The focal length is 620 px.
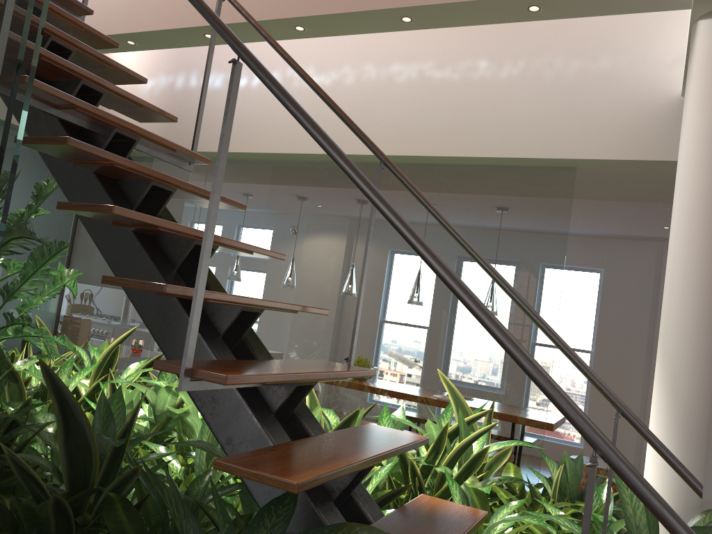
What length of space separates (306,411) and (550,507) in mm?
1272

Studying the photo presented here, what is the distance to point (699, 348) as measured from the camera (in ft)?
6.55

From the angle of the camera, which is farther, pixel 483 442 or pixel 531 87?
pixel 531 87

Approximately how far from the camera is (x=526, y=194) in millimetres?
3272

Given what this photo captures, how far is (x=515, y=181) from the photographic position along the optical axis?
3305mm

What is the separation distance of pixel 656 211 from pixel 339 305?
291 centimetres

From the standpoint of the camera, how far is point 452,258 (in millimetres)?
3396

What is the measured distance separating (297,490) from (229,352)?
57cm

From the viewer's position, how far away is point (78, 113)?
1853 millimetres

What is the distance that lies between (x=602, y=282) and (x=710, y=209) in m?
5.67

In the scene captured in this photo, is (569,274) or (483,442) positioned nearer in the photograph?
(483,442)

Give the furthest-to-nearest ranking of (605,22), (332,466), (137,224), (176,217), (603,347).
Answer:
(603,347) > (176,217) > (605,22) > (137,224) > (332,466)

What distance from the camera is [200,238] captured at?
1755 mm

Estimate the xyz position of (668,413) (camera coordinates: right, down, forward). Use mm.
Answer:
(1035, 485, 2042)

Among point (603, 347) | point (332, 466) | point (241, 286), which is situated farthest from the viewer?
point (603, 347)

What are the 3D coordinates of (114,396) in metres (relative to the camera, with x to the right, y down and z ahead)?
(-0.87, 0.47, 2.22)

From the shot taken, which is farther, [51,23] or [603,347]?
[603,347]

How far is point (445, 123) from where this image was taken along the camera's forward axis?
3364 mm

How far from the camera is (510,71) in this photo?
3.25 m

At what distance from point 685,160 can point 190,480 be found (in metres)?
2.23

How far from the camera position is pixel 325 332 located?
3670mm

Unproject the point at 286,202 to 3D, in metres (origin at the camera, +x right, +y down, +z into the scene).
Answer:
(-0.44, -0.41, 3.91)

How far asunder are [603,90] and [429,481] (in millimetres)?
2040
